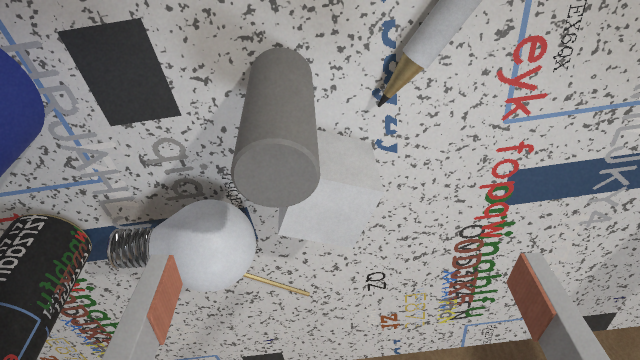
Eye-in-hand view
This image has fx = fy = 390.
3D dist the marker located at [429, 41] to the can located at [36, 279] (inches) = 10.2
the hex key located at [276, 284] camera depth (inches) = 13.0
range to the marker located at [429, 41] (inches) = 7.5
